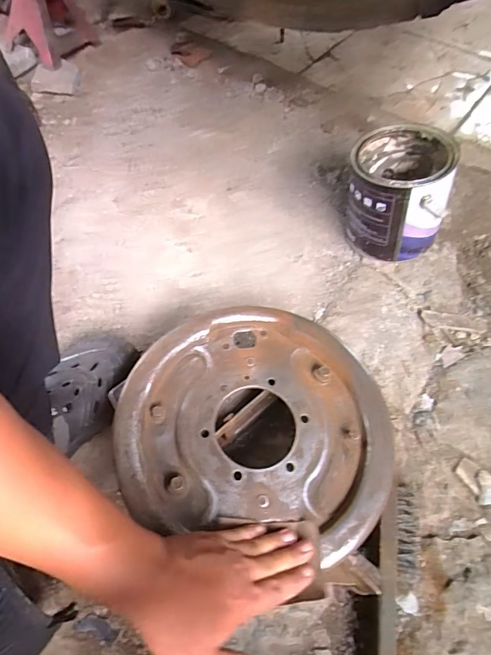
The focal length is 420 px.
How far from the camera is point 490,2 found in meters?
1.023

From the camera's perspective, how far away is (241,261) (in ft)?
2.359

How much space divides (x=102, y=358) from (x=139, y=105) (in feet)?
2.104

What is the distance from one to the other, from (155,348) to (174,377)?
42 millimetres

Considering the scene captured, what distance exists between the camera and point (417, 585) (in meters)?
0.462

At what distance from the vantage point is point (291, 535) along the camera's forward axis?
0.403 metres

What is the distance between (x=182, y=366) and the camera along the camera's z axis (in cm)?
49.2

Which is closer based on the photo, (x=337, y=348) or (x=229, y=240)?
(x=337, y=348)

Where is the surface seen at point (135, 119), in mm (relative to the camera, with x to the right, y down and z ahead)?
(-238, -448, 899)

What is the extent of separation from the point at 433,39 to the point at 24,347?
1150 mm

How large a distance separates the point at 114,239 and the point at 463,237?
0.613 metres

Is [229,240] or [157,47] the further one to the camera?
[157,47]

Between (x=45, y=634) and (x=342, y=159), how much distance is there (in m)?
0.800

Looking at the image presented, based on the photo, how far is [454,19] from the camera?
3.284 feet

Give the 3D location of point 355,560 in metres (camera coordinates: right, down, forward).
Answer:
(0.109, 0.230, 0.408)

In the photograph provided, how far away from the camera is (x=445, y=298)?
25.46 inches

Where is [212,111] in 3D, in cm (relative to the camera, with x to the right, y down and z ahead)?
(-7.0, -45.5, 87.9)

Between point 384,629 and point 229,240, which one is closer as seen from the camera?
point 384,629

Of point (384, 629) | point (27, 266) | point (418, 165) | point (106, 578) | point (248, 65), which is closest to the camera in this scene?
point (106, 578)

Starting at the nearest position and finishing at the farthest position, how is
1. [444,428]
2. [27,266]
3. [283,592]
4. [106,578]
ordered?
[106,578] → [27,266] → [283,592] → [444,428]

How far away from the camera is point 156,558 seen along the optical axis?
303mm

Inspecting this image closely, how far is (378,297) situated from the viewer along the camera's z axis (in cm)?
63.5

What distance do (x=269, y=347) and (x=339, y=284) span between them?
0.730 ft
